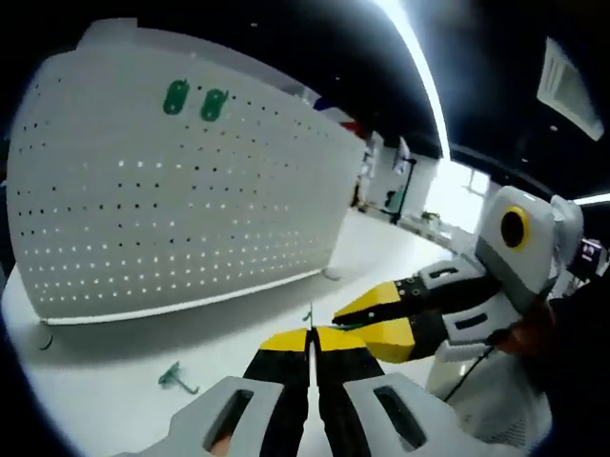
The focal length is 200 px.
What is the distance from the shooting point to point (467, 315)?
0.291 feet

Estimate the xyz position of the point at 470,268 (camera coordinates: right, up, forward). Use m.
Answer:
(0.127, -0.028, 0.119)

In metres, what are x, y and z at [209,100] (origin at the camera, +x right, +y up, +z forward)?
(-0.124, 0.166, 0.192)

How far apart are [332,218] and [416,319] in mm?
407

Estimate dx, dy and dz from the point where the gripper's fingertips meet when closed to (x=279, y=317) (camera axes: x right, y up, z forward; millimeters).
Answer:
(-49, -104, 221)

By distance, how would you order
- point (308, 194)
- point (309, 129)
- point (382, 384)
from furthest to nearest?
point (308, 194)
point (309, 129)
point (382, 384)

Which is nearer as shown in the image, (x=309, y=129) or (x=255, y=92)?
(x=255, y=92)

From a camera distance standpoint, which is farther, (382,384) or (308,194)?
(308,194)

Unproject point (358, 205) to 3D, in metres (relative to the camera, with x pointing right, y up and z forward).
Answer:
(0.554, 0.304, 2.158)

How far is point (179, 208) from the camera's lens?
22.7cm

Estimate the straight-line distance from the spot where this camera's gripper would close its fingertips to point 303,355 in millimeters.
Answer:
51

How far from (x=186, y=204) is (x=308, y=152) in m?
0.230

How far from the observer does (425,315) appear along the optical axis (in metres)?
0.100

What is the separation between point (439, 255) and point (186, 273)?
56.47 inches

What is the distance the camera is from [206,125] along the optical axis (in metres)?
0.206

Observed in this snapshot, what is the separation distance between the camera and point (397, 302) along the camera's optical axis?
0.120m

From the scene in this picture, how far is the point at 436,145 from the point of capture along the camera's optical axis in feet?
12.917

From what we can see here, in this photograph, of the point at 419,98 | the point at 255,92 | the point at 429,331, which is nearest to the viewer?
the point at 429,331

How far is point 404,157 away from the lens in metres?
1.863

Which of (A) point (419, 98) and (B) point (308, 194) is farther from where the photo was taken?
(A) point (419, 98)

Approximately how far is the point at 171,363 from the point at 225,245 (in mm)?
203

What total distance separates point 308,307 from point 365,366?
35.4 cm

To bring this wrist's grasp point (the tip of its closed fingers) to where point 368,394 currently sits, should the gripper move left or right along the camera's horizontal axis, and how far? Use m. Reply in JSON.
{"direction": "right", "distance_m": 0.021}

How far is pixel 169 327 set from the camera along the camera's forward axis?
0.761 feet

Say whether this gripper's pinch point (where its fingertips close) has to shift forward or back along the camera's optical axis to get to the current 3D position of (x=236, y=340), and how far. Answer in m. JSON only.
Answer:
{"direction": "forward", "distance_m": 0.140}

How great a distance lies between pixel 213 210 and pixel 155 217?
0.286 ft

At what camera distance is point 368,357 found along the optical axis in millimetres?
67
